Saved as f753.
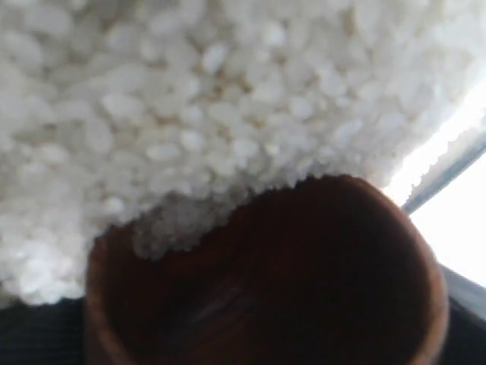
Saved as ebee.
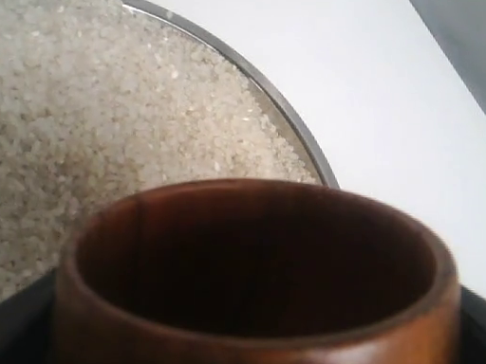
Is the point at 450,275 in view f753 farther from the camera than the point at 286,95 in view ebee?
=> nope
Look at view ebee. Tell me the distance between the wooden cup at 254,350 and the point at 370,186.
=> 9.9 inches
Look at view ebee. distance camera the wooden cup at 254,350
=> 2.5 inches
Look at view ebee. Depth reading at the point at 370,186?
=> 11.8 inches
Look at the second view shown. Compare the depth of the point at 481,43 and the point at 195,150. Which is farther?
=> the point at 481,43
